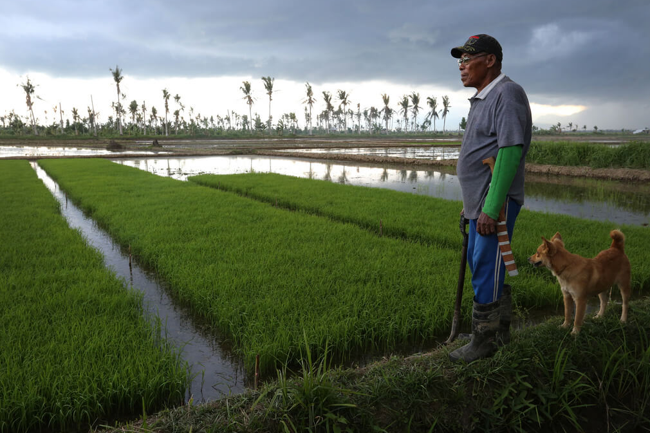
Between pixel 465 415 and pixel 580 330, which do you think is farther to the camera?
pixel 580 330

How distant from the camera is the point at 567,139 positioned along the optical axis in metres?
34.1

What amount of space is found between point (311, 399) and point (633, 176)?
13683 millimetres

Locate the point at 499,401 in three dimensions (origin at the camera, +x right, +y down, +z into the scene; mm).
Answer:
(776, 823, 1838)

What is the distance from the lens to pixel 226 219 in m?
6.12

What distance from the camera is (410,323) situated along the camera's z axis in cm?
295

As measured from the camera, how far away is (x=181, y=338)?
2.92m

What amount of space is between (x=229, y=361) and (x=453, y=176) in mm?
12447

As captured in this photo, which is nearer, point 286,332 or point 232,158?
point 286,332

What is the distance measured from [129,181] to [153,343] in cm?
906

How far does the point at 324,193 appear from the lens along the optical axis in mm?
8687

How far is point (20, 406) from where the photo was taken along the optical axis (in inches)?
75.7

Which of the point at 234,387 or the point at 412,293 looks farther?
the point at 412,293

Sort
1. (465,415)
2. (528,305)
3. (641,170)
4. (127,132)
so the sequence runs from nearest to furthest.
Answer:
(465,415), (528,305), (641,170), (127,132)

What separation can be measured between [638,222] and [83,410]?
770 centimetres

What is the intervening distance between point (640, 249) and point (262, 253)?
4131mm

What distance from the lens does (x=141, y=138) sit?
45330mm

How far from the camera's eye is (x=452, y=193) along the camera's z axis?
9.86m

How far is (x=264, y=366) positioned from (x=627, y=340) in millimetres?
2051

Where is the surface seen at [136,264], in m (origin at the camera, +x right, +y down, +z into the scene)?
(-2.12, 0.53, 4.61)

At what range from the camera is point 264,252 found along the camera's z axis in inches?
175

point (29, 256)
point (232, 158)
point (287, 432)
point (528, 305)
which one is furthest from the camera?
point (232, 158)

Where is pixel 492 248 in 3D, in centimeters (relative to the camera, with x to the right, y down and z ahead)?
(77, 15, 190)
